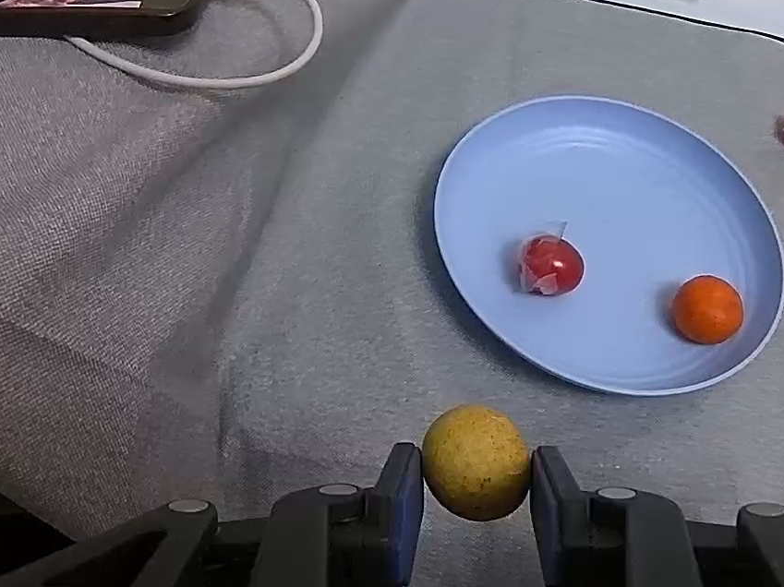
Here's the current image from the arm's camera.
**Question:** Starting your eye at the red fruit near [550, 263] in the image and moving it to the small orange near [707, 309], does your gaze move right or left?
**Answer:** right

**Question:** If I tell a helper to swap the yellow fruit near [476, 461] with the small orange near [707, 309], in which direction would they carry the yellow fruit near [476, 461] across the image, left or right?
**Answer:** right

**Question:** If the wrist turned the camera toward the plate near [620, 160], would it be turning right or left?
**Answer:** right

